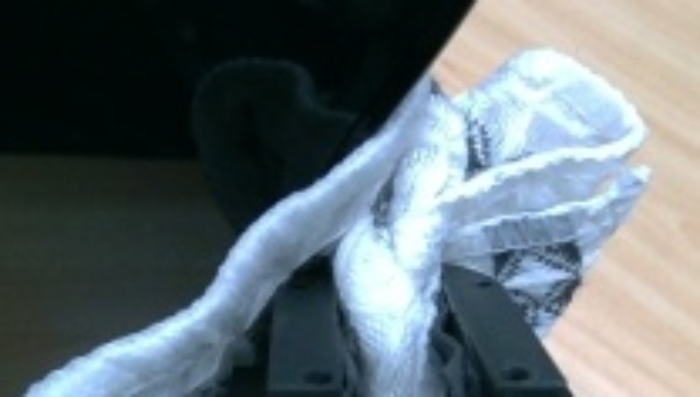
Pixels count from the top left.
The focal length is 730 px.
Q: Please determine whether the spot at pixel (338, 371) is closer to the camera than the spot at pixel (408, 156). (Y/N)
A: Y
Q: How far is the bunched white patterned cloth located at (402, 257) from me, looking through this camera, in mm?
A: Estimated at 92 millimeters.
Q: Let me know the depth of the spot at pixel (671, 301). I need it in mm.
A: Around 256 millimeters.
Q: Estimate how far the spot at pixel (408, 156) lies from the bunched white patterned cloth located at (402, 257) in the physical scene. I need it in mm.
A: Just about 14 millimeters.
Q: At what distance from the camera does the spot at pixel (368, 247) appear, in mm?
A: I'd estimate 92 millimeters.
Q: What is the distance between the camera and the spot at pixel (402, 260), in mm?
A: 92 millimeters or so.
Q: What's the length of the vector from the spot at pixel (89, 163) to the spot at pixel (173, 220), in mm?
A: About 12 millimeters apart.
